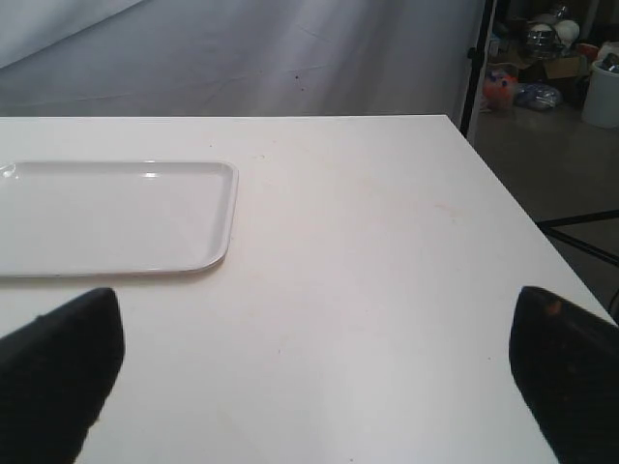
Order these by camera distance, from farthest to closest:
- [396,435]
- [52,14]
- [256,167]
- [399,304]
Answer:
[52,14] > [256,167] > [399,304] > [396,435]

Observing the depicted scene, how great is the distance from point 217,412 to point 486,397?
18.0 centimetres

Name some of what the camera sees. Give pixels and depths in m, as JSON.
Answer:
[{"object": "white tray", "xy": [115, 217], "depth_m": 0.478}, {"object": "dark stand leg", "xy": [592, 250], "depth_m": 1.557}]

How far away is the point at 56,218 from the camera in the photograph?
1.550ft

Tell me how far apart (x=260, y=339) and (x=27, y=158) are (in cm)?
40.2

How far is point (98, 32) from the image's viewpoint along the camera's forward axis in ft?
3.596

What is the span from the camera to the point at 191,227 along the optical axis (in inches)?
18.46

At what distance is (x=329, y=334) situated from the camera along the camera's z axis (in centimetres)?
36.4

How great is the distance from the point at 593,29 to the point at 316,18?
9.773ft

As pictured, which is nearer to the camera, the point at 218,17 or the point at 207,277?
the point at 207,277

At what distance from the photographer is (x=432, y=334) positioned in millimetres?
369

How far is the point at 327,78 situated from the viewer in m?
1.199

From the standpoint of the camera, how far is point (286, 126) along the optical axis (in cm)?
68.3

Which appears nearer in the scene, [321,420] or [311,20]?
[321,420]

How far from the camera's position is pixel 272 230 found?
47.1cm

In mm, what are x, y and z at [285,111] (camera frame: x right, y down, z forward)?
(-63, -267, 1241)

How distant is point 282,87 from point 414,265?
2.842 ft

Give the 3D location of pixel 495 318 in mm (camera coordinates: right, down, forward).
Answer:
(149, 84, 385)
